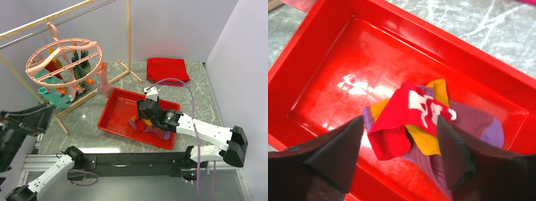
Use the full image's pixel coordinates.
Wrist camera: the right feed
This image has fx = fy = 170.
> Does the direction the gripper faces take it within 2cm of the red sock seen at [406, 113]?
No
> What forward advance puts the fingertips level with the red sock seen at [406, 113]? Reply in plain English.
Projected onto the approach axis, the distance from the fingertips to the red sock seen at [406, 113] comes to 4.7cm.
